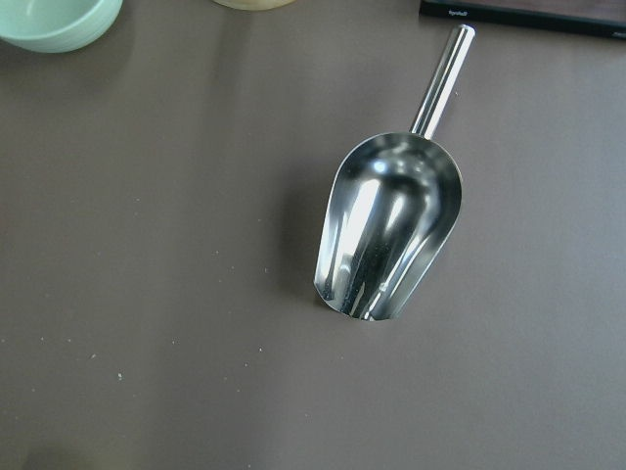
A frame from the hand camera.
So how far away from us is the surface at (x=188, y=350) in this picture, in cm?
It's 36.1 centimeters away.
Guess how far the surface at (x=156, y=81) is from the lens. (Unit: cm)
40.2 centimeters, roughly.
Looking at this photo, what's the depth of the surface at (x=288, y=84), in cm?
It's 39.9 centimeters away.
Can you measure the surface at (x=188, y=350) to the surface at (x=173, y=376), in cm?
Roughly 2.3 centimeters in a straight line.
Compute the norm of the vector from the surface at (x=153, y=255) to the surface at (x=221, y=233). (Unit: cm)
Best guess: 5.9 centimeters.
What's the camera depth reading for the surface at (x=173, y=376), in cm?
It's about 35.7 centimeters away.
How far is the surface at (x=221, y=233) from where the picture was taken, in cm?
Roughly 37.7 centimeters from the viewpoint.
